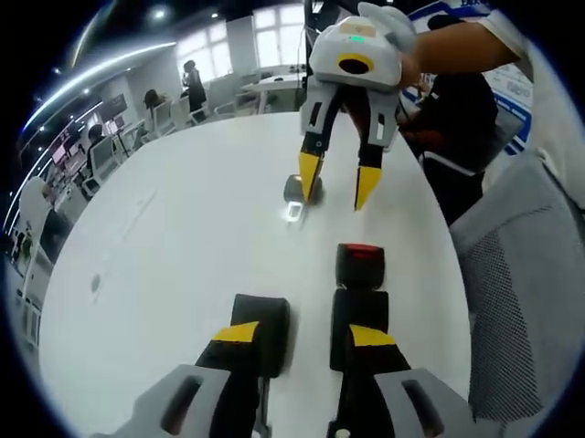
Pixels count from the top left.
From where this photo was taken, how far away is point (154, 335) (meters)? 0.155 m.
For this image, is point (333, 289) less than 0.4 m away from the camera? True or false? True.
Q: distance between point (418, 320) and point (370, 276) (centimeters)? 7.6 cm.
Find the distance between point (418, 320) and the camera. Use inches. 6.2 in.
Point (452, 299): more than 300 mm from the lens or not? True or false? False.
